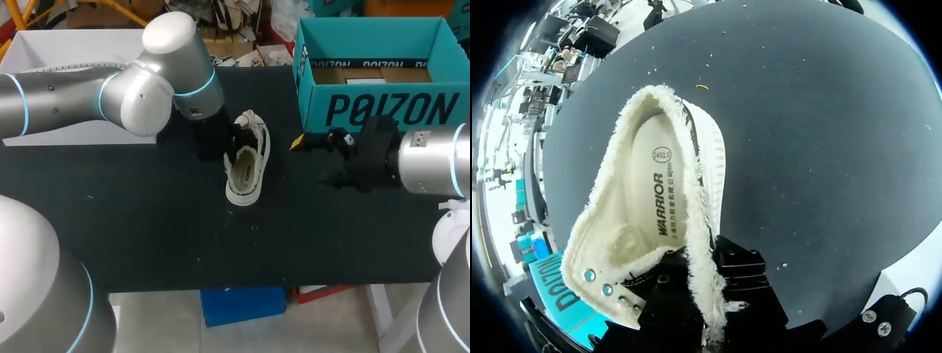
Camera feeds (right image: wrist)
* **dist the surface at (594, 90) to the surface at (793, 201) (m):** 0.29
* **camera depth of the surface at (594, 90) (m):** 0.17
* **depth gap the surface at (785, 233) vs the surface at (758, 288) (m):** 0.05
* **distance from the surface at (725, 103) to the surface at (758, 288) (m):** 0.13
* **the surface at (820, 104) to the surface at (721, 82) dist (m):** 0.08
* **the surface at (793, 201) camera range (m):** 0.11
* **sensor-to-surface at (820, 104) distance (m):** 0.09
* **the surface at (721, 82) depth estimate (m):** 0.12
